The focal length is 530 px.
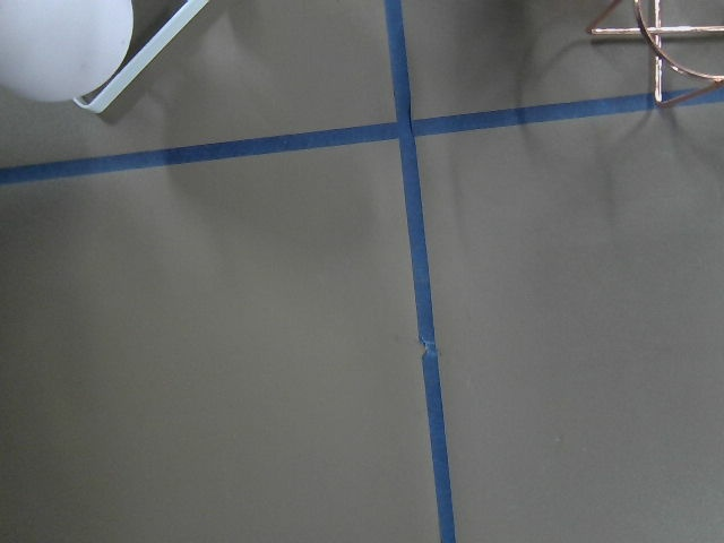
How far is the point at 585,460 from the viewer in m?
0.336

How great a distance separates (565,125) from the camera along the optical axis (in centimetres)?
31.7

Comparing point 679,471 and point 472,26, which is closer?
point 472,26

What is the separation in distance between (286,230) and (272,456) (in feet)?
0.475

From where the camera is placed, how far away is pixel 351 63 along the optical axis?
1.033 feet

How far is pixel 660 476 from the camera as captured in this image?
33.6 centimetres

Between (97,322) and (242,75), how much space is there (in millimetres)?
178

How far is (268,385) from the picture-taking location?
33.3cm

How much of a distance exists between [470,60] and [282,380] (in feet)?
0.745

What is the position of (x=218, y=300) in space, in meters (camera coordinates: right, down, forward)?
(-0.089, 0.016, 0.328)

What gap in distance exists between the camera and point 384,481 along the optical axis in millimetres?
338

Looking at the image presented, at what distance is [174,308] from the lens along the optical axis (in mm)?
329

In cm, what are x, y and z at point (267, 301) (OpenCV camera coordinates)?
(-5.9, 1.7, 32.8)

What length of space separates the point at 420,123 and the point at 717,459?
28.5 cm

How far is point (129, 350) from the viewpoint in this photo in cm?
33.1

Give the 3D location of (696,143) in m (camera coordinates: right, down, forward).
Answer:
(0.202, -0.080, 0.318)

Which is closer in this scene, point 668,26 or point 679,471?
point 668,26

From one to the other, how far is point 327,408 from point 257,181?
149 mm

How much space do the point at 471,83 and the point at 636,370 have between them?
0.675 feet

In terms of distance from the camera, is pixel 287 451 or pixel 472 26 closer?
pixel 472 26

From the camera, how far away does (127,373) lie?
0.332 m
